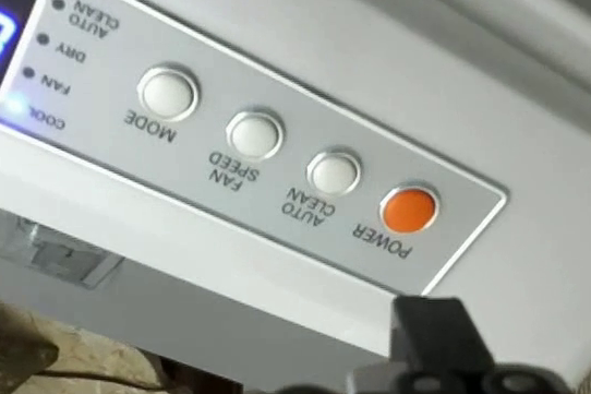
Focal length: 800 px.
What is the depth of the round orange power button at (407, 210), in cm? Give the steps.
Real size ≈ 1.7 cm
Opposite edges: (380, 210), (438, 210)
Size in the image = 438 − 380 = 58 px
Depth = focal length × real size / size in the image = 800 × 1.7 / 58 = 23.4 cm
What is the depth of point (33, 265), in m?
0.298
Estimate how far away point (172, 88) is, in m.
0.203
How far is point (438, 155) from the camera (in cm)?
22.3
